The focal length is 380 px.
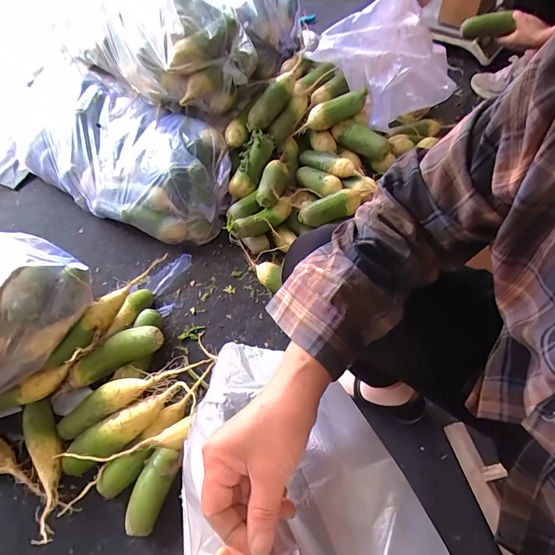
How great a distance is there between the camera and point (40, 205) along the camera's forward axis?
1164mm

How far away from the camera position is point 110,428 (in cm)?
65.2

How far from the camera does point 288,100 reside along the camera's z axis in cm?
98.3

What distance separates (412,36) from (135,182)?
0.758 metres

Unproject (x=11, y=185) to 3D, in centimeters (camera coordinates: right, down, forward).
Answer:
(-83.2, -29.0, 119.6)

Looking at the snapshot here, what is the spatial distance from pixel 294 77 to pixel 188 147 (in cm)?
36.4

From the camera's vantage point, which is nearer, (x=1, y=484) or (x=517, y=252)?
(x=517, y=252)

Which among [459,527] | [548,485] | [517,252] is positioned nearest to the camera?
[517,252]

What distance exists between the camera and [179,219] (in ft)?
3.004

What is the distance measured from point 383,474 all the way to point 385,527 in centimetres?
3.9

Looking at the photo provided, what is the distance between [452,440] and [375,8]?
1.064m

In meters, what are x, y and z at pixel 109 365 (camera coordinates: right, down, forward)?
(-0.317, 0.166, 0.726)

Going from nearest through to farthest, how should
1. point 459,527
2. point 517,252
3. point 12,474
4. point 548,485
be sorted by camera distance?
point 517,252, point 548,485, point 459,527, point 12,474

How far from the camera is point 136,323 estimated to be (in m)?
0.785

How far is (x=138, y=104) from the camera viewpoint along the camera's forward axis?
1.042 m

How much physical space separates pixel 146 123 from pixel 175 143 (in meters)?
0.174

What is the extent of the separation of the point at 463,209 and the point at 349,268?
10.1 centimetres

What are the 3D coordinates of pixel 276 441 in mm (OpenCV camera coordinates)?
(-1, 116, 269)

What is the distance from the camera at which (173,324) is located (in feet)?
2.801

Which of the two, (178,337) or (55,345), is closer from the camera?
(55,345)

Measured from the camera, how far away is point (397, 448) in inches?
26.77

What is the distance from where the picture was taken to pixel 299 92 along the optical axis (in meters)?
1.003

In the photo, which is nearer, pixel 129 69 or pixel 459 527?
pixel 459 527
